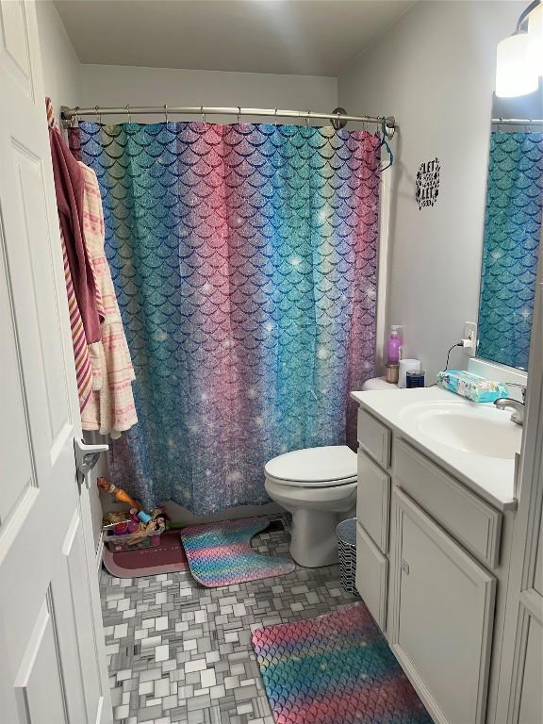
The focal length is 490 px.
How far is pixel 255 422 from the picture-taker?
8.20ft

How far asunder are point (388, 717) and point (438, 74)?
2289 millimetres

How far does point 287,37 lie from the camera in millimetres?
2293

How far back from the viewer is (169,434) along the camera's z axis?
2.44 metres

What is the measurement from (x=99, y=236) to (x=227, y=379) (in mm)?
902

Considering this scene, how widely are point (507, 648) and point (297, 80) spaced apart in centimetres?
283

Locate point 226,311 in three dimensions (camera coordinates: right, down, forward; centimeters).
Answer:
(-21, -24, 231)

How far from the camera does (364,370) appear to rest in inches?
101

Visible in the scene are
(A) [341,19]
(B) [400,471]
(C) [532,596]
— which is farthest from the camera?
(A) [341,19]

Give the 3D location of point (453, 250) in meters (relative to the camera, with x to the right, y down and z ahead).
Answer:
(0.71, -0.44, 1.91)

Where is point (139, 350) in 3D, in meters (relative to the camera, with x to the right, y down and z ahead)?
(-0.63, -0.06, 2.36)

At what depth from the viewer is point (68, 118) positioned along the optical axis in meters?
2.01

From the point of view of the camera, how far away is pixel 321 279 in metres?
2.38

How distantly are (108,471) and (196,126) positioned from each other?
172 centimetres

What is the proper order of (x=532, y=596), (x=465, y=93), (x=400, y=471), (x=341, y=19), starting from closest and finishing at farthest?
1. (x=532, y=596)
2. (x=400, y=471)
3. (x=465, y=93)
4. (x=341, y=19)

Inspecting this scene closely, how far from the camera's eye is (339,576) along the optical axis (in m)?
2.20

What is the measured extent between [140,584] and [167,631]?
13.1 inches

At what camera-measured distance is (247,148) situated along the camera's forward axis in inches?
85.9

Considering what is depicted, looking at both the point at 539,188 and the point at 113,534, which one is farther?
the point at 113,534

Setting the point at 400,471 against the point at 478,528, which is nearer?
the point at 478,528

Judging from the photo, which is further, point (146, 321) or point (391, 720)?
point (146, 321)

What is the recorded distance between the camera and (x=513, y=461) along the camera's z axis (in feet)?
3.92

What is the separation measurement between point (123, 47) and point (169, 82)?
329mm
